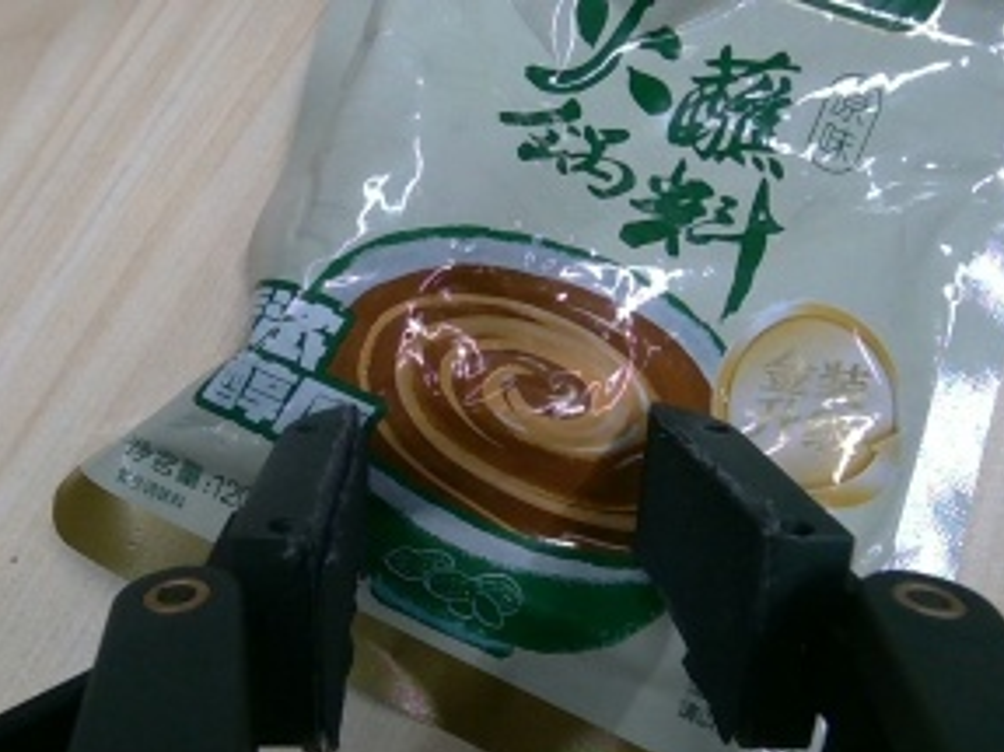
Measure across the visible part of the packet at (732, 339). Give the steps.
Physical size ≈ 12.6 cm
Edges: (298, 125), (975, 460)
Size in pixels = √((975 - 298)² + (460 - 125)²) = 755 px
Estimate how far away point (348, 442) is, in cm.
8.5
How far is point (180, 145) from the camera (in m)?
0.141
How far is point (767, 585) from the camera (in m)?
0.067
